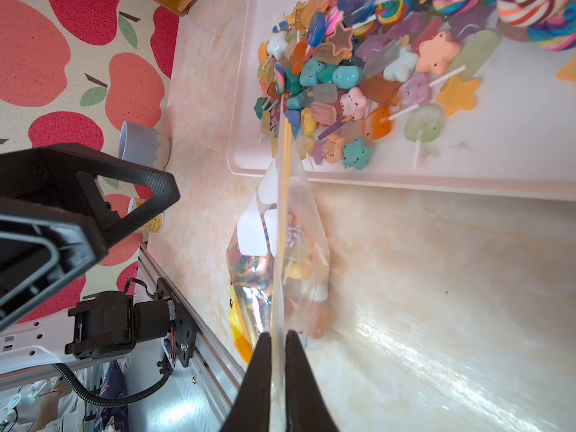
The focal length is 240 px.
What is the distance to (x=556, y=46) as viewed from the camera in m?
0.12

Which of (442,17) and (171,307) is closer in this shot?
(442,17)

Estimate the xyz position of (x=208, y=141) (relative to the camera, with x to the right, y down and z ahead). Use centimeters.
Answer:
(-14.2, -12.3, 41.7)

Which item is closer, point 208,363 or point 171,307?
point 208,363

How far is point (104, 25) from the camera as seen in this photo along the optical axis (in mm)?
529

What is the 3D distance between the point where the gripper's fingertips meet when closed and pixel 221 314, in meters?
0.27

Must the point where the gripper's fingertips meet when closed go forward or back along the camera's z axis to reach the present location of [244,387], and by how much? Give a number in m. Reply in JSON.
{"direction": "back", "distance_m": 0.029}

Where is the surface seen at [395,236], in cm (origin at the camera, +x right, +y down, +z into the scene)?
(7.8, 1.4, 18.1)

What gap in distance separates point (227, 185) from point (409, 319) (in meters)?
0.28

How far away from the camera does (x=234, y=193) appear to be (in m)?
0.34

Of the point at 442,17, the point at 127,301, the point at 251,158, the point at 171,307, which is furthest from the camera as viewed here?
the point at 171,307

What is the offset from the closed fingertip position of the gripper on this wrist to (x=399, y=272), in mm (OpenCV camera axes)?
(83, -11, 81)

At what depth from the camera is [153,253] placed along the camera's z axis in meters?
0.58

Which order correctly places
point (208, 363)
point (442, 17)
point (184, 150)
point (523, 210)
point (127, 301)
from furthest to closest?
point (184, 150) > point (127, 301) > point (208, 363) > point (442, 17) > point (523, 210)

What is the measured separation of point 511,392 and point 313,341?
0.419 ft

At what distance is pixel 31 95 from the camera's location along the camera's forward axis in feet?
1.54

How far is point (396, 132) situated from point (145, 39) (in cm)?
70.6

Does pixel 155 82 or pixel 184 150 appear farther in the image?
pixel 155 82

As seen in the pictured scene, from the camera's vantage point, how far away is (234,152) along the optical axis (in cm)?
34.4

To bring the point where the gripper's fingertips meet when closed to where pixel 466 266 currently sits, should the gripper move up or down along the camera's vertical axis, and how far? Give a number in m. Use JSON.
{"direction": "up", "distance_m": 0.020}

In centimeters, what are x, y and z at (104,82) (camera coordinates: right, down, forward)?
(-44.4, -30.0, 54.8)

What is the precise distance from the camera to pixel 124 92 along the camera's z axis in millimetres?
580

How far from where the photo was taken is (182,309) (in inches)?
16.54

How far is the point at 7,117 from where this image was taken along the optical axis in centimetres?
45.4

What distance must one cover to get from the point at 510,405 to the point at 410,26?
0.21 metres

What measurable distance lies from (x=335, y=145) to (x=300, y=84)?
75mm

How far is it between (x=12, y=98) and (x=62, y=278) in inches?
25.47
